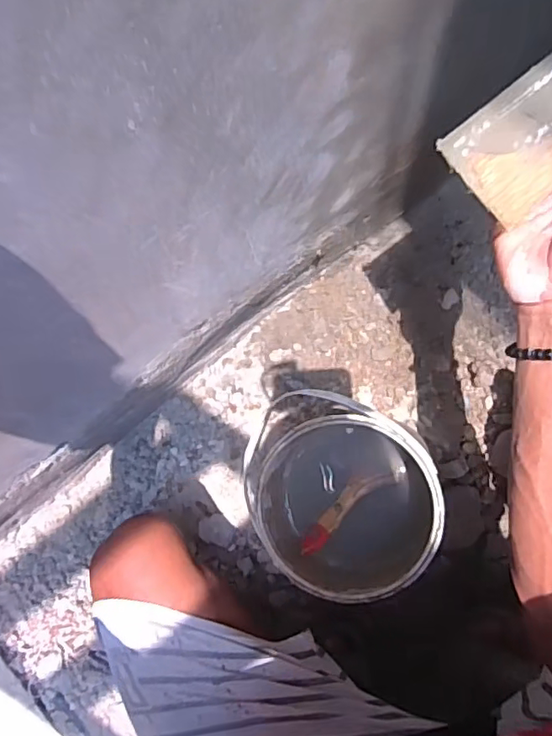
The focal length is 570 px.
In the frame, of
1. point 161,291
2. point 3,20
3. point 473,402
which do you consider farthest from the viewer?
point 473,402

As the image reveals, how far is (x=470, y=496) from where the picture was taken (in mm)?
698

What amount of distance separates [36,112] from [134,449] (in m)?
0.614

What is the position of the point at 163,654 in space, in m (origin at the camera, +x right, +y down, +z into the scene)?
(-0.098, 0.251, 0.486)

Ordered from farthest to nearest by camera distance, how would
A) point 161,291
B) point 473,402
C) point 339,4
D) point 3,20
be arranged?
point 473,402, point 161,291, point 339,4, point 3,20

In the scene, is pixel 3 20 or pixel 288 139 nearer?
pixel 3 20

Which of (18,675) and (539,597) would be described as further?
(18,675)

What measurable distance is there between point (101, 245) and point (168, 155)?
0.069 m

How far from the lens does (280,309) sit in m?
0.766

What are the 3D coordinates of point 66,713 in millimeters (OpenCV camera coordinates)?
(-292, 484, 778)

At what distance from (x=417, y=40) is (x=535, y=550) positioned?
358 mm

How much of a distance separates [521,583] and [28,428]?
1.402 ft

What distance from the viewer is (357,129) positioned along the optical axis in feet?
1.496

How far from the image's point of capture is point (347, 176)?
0.515 metres

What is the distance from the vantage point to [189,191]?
36.5cm

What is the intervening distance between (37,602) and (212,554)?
278 millimetres

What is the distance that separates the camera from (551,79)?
35.0cm

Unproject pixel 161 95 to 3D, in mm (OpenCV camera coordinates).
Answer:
(-52, -125, 280)

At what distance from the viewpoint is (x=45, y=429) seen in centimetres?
54.1

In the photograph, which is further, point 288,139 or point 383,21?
point 288,139

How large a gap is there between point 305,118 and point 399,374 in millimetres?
413

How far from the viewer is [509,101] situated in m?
0.363

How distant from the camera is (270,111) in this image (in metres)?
0.351
